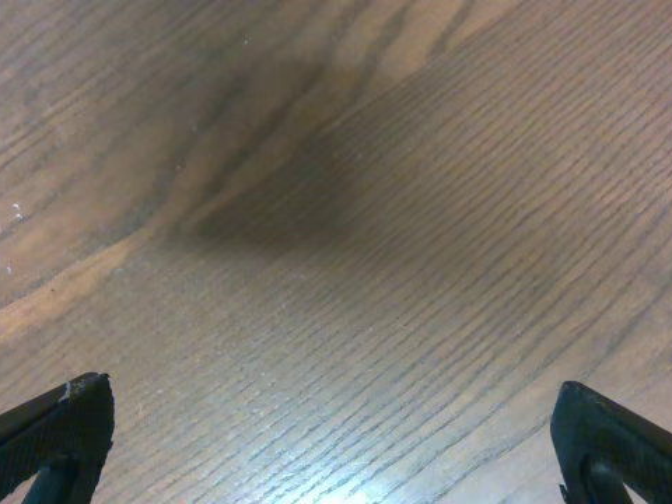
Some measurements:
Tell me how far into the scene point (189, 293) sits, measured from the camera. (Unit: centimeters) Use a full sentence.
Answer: The camera is separated from point (189, 293) by 20.8 cm.
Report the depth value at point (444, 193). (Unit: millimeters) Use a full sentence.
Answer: Relative to the camera, point (444, 193) sits at a depth of 213 mm.
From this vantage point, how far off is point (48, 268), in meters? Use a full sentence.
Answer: Point (48, 268) lies at roughly 0.209 m from the camera.
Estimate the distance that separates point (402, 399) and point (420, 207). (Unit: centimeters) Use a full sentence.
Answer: Going straight from point (402, 399) to point (420, 207) covers 8.7 cm.
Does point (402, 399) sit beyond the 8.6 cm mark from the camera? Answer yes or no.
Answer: yes
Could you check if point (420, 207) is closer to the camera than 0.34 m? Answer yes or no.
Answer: yes
